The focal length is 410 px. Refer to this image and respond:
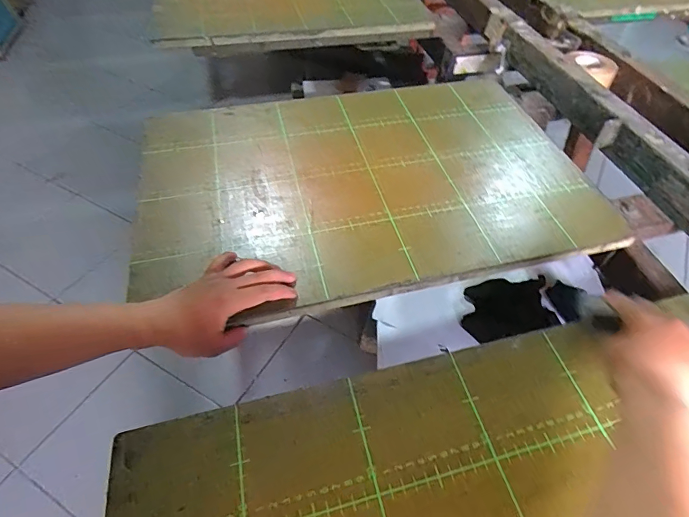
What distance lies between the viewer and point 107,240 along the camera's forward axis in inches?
72.28

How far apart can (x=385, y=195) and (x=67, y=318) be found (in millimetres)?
378

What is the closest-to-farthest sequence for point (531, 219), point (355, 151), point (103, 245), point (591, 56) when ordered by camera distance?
point (531, 219) < point (355, 151) < point (591, 56) < point (103, 245)

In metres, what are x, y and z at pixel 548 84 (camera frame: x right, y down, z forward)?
(0.356, -0.303, 0.700)

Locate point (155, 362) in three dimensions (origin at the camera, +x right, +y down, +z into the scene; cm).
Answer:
(-58.2, 31.8, 131.6)

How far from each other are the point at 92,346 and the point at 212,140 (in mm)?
349

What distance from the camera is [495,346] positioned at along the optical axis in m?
0.403

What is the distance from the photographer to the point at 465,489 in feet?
1.082

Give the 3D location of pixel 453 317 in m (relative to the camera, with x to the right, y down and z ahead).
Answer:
(0.220, 0.117, 0.825)

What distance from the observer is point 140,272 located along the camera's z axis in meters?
0.469

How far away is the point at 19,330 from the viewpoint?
0.331 m

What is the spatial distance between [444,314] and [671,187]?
1.410 ft

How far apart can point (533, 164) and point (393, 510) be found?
1.590ft

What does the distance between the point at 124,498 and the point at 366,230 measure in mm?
341

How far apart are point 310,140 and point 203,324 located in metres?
0.330

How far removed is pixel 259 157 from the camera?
0.594 m

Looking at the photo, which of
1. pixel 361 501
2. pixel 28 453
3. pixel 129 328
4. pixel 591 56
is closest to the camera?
pixel 361 501

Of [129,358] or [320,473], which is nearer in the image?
[320,473]

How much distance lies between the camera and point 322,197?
0.538m

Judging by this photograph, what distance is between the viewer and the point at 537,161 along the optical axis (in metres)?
0.590

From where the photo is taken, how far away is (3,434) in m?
1.187

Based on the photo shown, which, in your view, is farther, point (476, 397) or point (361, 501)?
point (476, 397)

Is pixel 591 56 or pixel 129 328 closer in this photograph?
pixel 129 328
